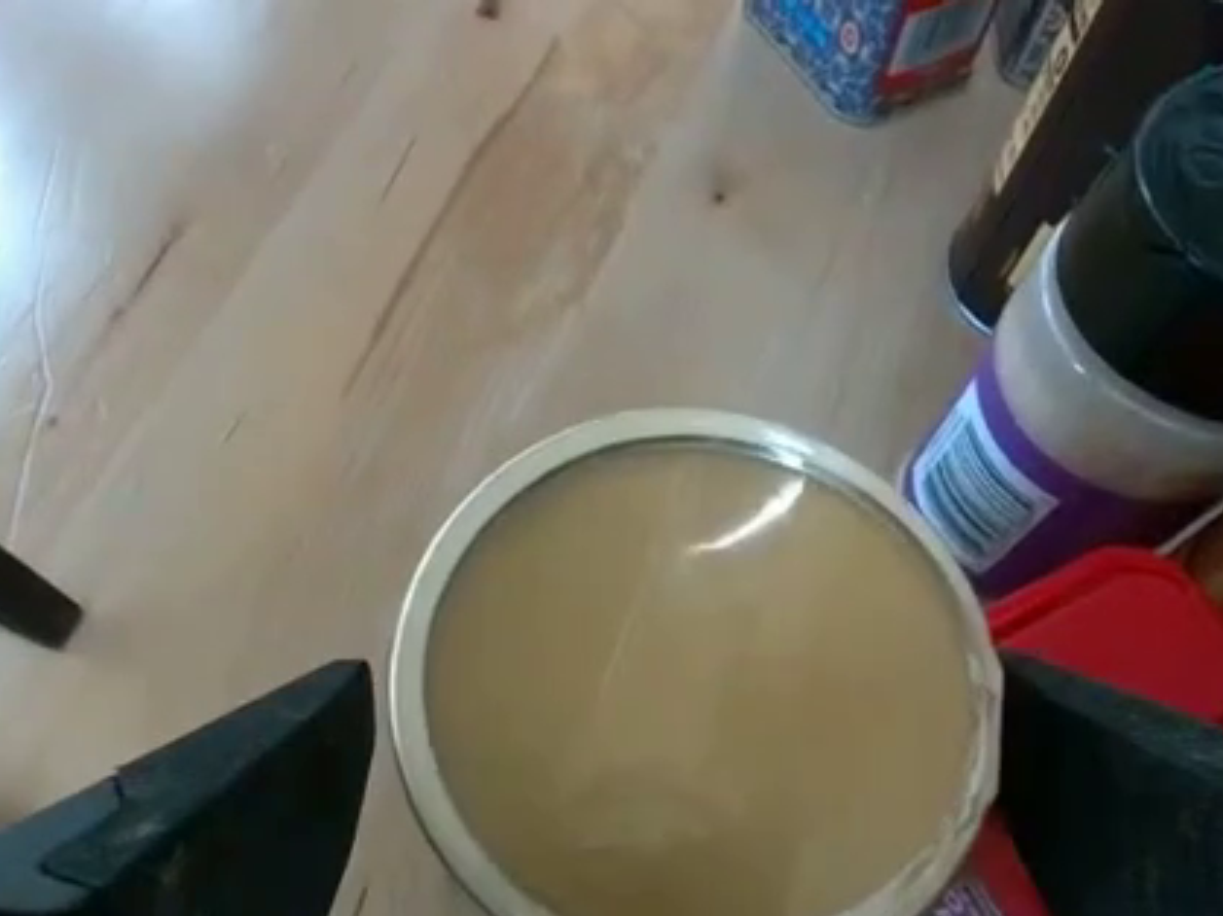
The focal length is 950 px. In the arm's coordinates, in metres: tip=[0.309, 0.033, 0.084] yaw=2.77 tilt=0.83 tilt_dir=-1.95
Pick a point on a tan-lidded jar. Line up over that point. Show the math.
Tan-lidded jar: pixel (696, 675)
Where the gripper would land: (663, 698)
Gap right in the image ≈ 0.002 m
Gap up in the image ≈ -0.002 m
Image right, in the arm's axes = (cos(yaw), sin(yaw)) = (cos(2.77), sin(2.77)) = (-0.932, 0.363)
Image up, in the arm's axes = (-sin(yaw), cos(yaw)) = (-0.363, -0.932)
Move = gap right × image right + gap up × image up = 0.002 × (-0.932, 0.363) + (-0.002) × (-0.363, -0.932) = (-0.001, 0.003) m
Target = tip + move = (0.309, 0.033) + (-0.001, 0.003) = (0.308, 0.036) m
Length of the move = √((-0.001)² + 0.003²) = 0.003 m
Lined up before moving (within 0.02 m)? 0.003 < 0.02, so yes
